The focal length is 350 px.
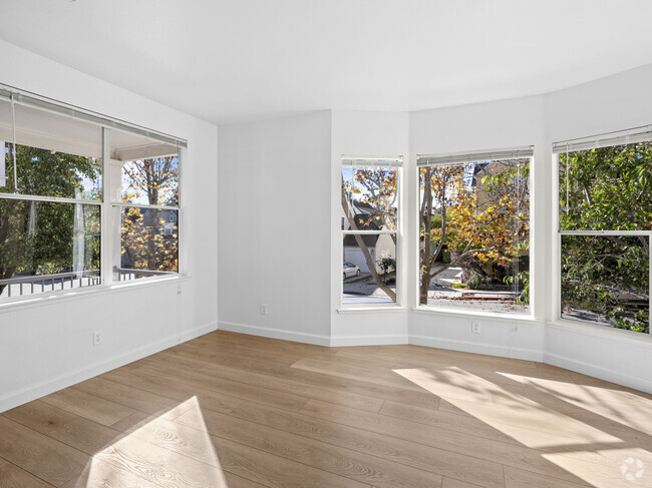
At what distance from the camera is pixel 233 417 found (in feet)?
7.63

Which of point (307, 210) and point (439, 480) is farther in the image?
point (307, 210)

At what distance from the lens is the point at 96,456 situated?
1920 millimetres

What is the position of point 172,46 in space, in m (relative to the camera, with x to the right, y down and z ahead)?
(-1.09, -1.40, 2.46)

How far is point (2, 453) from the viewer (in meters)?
1.94

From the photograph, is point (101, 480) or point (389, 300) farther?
point (389, 300)

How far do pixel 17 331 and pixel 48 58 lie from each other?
6.64ft

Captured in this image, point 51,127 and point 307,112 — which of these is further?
point 307,112

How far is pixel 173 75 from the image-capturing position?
2920 mm

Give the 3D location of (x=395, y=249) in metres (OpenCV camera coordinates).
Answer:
(0.77, 0.06, 3.83)

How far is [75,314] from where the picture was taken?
283cm

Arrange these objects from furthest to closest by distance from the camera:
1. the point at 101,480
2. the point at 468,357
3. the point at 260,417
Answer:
the point at 468,357
the point at 260,417
the point at 101,480

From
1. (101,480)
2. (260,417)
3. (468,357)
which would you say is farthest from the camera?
(468,357)

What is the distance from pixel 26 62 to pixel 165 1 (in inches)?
52.4

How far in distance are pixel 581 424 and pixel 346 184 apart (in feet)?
9.09

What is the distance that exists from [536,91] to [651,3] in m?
1.23

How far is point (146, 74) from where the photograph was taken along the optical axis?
114 inches

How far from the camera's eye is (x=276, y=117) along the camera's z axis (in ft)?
13.0

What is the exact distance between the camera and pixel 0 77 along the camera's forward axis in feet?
7.72

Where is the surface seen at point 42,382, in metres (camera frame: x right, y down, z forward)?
(-2.13, 1.04, 2.62)

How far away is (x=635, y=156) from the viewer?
286cm

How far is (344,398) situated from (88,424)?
1.70m

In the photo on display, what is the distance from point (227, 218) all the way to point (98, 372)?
2056 mm
